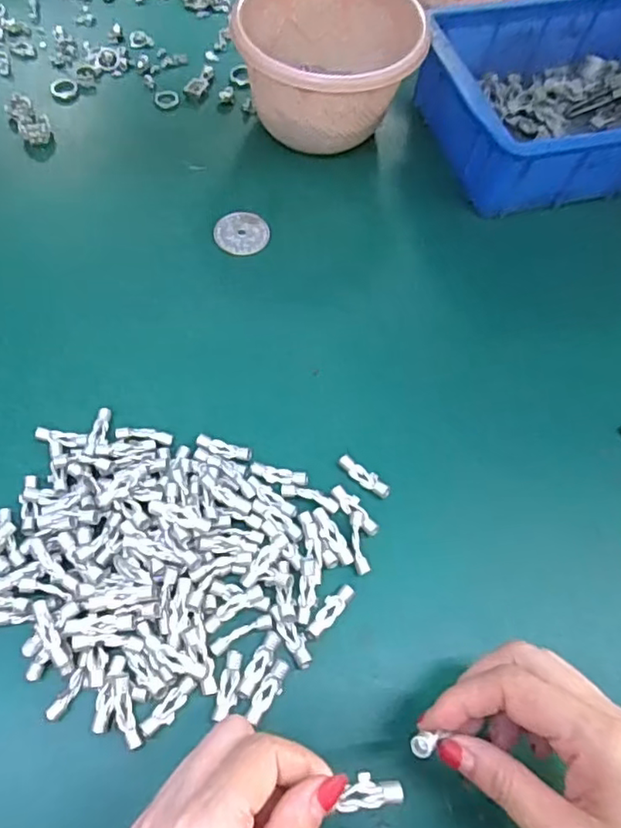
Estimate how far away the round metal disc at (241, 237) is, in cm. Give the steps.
Opposite edges: (212, 234), (270, 234)
True size ≈ 4.5 cm
Size in pixels = 270 - 212 = 58 px
Focal length ≈ 600 px
Distance = focal length * true size / size in pixels = 600 * 4.5 / 58 = 46.6 cm
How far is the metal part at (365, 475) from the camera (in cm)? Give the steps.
Opposite edges: (338, 460), (389, 494)
True size ≈ 3.8 cm
Size in pixels = sqrt((389 - 338)^2 + (494 - 460)^2) = 61 px
Distance = focal length * true size / size in pixels = 600 * 3.8 / 61 = 37.4 cm
